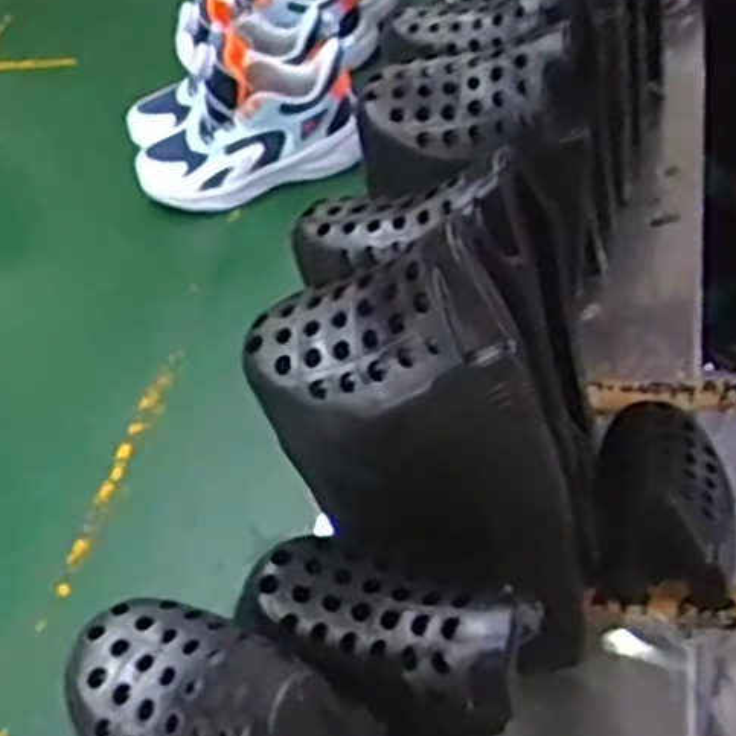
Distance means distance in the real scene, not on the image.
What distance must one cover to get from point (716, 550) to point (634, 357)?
19.4cm

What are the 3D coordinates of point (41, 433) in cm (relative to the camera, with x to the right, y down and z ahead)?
(-26.4, 5.3, 86.7)

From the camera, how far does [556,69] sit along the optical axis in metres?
0.583

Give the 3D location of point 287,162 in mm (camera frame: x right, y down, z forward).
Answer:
(-73, -187, 959)

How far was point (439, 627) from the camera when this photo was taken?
41.6cm

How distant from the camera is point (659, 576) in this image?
0.596 metres

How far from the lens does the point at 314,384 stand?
46.1 cm

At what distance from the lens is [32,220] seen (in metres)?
1.019

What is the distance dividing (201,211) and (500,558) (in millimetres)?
558

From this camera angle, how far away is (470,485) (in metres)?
0.496

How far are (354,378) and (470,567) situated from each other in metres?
0.130

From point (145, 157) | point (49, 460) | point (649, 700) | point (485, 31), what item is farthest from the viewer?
point (145, 157)

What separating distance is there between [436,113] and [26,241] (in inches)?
21.40

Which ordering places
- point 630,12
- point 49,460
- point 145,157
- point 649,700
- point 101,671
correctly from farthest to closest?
1. point 145,157
2. point 49,460
3. point 630,12
4. point 649,700
5. point 101,671

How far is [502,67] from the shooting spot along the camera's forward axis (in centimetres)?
58.9

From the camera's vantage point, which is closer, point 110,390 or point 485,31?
point 485,31

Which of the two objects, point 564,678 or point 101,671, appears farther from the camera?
point 564,678

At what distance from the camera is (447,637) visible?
41.5 centimetres

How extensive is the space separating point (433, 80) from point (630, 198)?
0.790 ft

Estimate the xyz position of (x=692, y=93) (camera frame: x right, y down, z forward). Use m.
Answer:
(0.296, -0.250, 0.956)

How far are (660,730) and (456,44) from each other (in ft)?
1.364

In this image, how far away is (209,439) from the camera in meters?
0.796

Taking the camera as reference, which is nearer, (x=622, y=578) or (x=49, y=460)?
(x=622, y=578)
